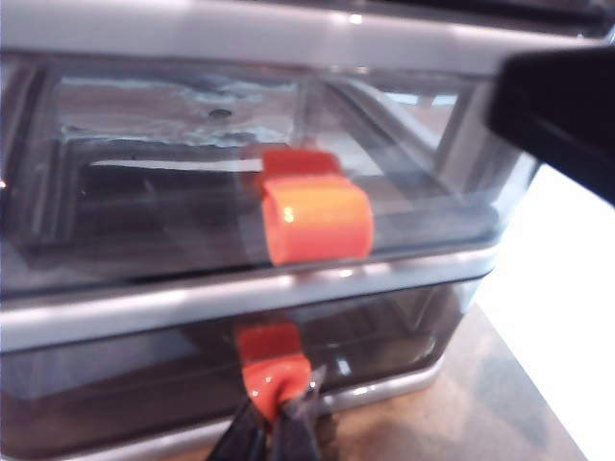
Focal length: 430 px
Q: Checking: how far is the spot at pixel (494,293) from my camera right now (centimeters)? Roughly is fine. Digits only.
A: 33
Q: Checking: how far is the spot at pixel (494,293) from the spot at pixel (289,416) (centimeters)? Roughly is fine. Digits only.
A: 28
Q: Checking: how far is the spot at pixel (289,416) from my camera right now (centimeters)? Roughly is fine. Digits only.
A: 9
